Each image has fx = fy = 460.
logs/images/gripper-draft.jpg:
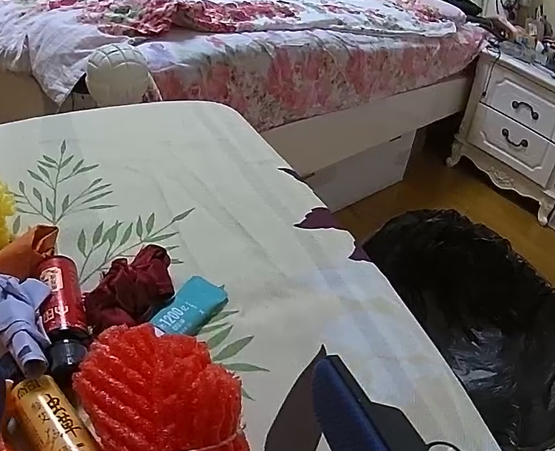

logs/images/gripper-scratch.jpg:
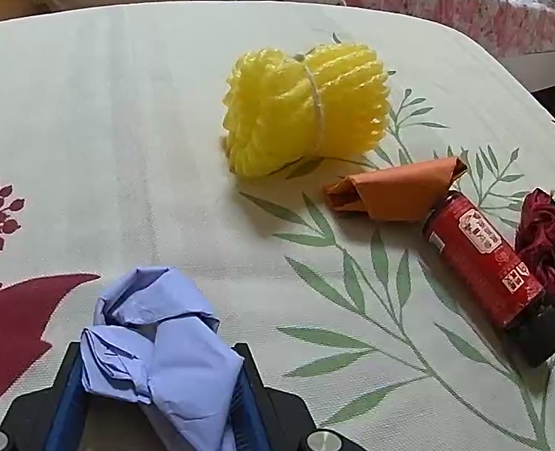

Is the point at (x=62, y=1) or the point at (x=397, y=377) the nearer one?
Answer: the point at (x=397, y=377)
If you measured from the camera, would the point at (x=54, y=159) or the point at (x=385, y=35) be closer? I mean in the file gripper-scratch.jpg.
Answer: the point at (x=54, y=159)
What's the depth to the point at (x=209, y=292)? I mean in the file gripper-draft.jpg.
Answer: about 24.5 centimetres
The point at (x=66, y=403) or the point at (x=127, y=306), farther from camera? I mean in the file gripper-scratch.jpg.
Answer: the point at (x=127, y=306)
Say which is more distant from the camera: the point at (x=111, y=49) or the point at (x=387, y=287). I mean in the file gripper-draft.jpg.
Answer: the point at (x=111, y=49)
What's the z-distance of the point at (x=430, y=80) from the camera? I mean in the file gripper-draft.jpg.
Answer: about 143.5 centimetres
